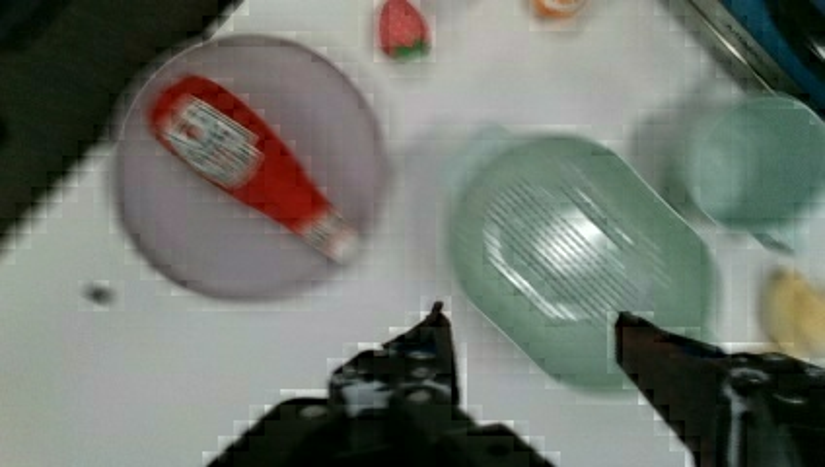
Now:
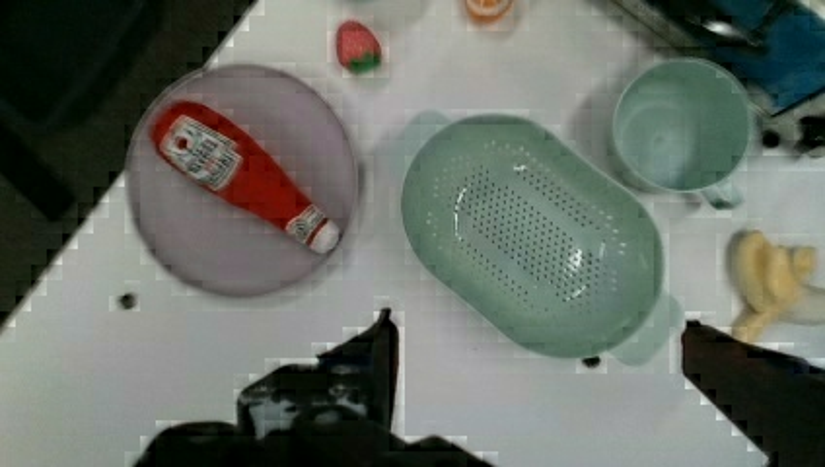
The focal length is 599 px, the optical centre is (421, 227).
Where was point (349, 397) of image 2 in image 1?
on the gripper
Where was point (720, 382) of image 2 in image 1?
on the gripper
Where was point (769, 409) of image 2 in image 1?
on the gripper
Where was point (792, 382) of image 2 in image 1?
on the gripper
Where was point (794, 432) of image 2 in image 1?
on the gripper
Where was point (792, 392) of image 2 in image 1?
on the gripper
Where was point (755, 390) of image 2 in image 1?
on the gripper
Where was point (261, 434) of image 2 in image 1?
on the gripper
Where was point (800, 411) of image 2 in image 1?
on the gripper
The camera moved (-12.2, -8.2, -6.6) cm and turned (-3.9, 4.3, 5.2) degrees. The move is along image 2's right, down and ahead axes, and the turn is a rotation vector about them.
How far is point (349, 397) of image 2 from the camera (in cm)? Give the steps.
In image 1: it moves with the camera, so can't triangulate
Estimated depth ~ 11.0 cm
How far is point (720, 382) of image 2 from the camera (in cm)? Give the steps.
In image 1: it moves with the camera, so can't triangulate
Estimated depth ~ 15.2 cm
